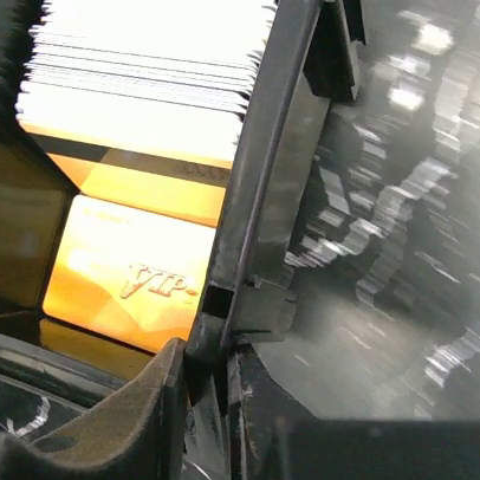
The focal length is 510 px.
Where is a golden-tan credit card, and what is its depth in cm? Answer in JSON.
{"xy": [130, 268], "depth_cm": 19.0}
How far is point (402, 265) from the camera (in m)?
0.212
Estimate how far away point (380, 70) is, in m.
0.198
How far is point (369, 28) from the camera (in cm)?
19.6
